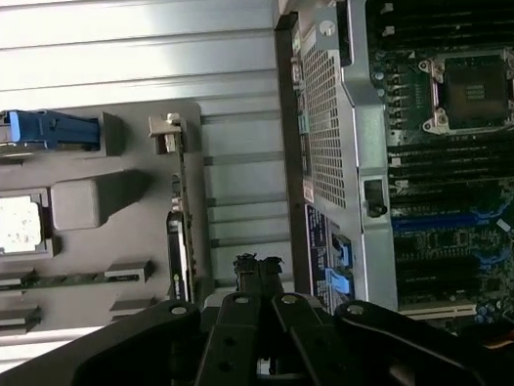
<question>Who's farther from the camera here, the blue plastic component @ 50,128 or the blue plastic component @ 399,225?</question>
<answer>The blue plastic component @ 399,225.</answer>
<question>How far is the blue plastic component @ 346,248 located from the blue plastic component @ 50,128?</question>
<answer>19.3 cm.</answer>
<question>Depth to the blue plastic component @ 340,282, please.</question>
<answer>23.5 cm.</answer>
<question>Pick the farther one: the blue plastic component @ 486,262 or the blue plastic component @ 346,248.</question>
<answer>The blue plastic component @ 486,262.</answer>
